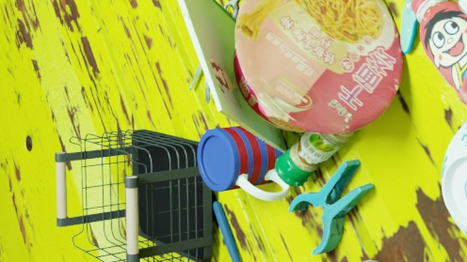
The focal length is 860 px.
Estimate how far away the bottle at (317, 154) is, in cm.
95.7
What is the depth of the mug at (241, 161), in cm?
102.6
